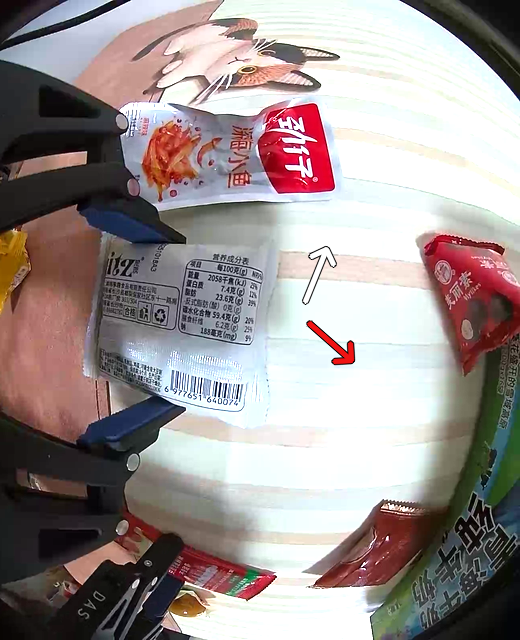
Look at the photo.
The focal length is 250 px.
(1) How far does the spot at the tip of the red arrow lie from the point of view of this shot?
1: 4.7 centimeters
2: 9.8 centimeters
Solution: 2
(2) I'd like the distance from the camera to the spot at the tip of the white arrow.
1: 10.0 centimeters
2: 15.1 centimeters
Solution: 1
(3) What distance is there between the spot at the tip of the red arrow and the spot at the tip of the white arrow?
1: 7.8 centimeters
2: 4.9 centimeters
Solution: 2
